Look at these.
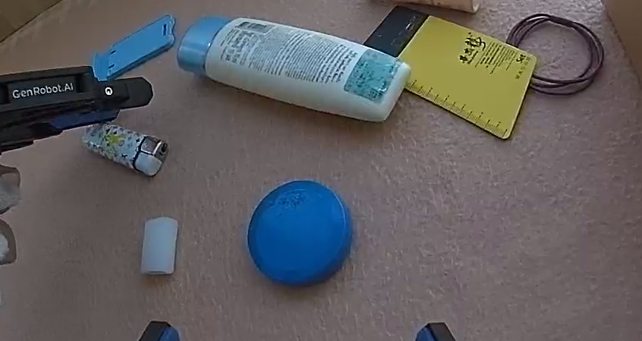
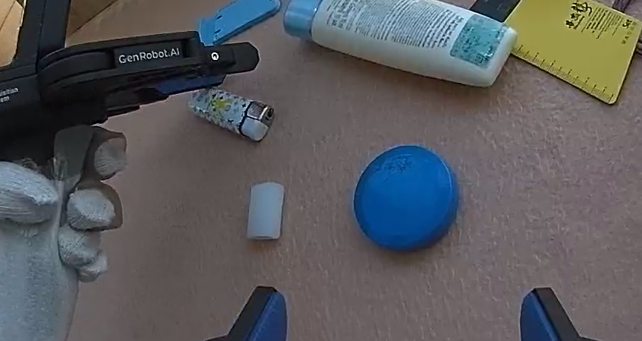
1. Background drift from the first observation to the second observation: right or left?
right
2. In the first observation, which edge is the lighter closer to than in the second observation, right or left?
left
